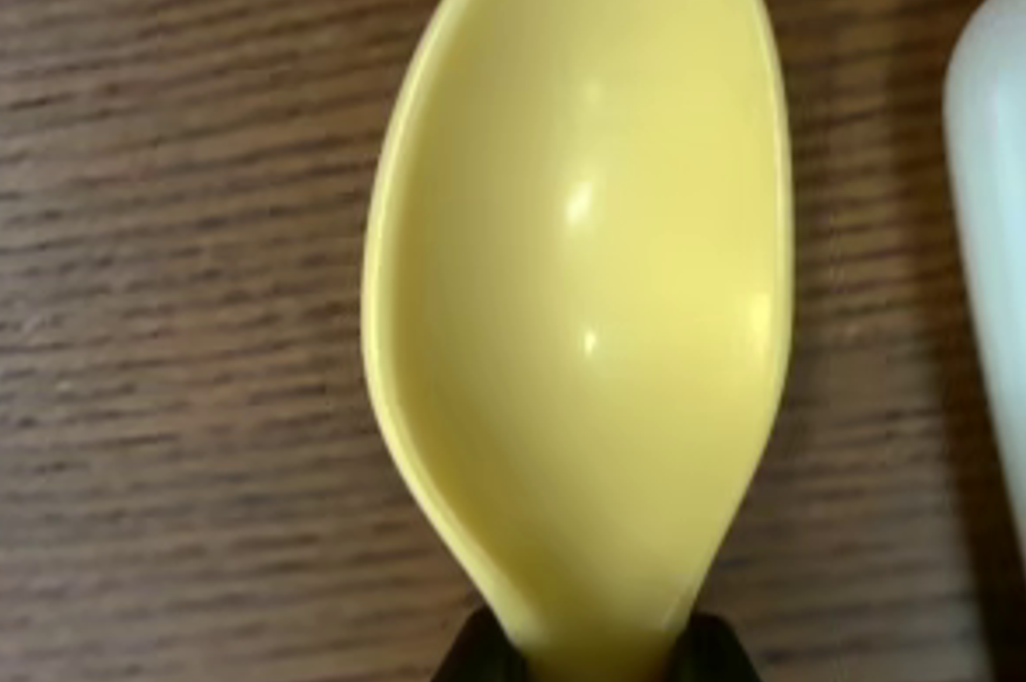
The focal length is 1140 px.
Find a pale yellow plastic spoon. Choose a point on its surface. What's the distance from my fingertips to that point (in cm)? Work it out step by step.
Where the fingertips would meet: pixel (592, 664), depth ≈ 9.5 cm
Pale yellow plastic spoon: pixel (579, 288), depth ≈ 8.5 cm
Ahead = object depth − fingertip depth = 8.5 − 9.5 = -1.0 cm
Right of the fingertips ≈ -0.1 cm
Down from the fingertips ≈ -3.2 cm
Distance = √(ahead² + right² + down²) = √((-1.0)² + (-0.1)² + (-3.2)²) = 3.4 cm
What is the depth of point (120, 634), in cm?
9.8
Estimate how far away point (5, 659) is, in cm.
9.9
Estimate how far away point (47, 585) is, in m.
0.098
